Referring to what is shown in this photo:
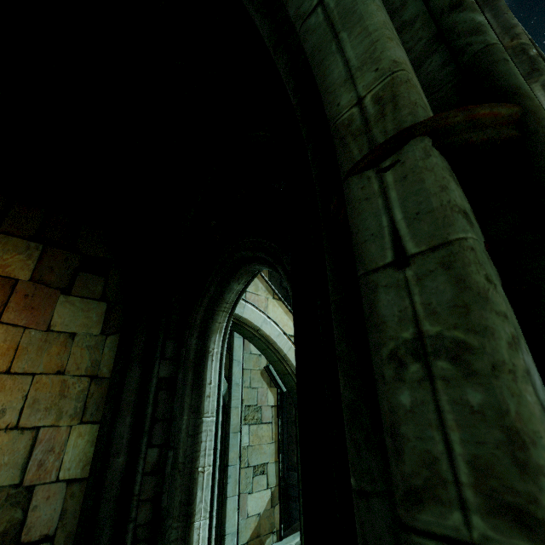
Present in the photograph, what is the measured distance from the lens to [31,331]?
14.8 feet

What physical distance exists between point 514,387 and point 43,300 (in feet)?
20.2

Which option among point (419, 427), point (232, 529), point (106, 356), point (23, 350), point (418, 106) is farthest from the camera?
point (232, 529)

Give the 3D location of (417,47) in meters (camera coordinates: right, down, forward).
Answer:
(0.54, -0.83, 1.01)

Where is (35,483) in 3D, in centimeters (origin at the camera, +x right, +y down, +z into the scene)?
(-347, 308, 399)

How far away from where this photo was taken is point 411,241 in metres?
0.68

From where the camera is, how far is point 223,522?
8.62 meters

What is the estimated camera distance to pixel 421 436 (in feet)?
1.82

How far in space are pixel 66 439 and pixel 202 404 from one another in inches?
83.9

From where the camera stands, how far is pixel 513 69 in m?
0.77

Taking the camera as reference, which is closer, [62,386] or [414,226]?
[414,226]

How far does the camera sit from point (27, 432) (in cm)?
411

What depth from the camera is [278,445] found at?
1084 cm

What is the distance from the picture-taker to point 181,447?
4492 millimetres

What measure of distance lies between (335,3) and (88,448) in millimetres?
6170

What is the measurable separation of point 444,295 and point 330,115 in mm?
803

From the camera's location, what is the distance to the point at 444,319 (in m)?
0.58

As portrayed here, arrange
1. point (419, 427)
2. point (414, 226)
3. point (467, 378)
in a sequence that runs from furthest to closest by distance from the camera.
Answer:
point (414, 226) → point (419, 427) → point (467, 378)

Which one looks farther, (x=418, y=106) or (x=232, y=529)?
(x=232, y=529)

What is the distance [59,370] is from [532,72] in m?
6.23

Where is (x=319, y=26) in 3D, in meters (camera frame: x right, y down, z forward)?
(0.19, -0.98, 1.09)

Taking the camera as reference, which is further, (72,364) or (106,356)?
(106,356)
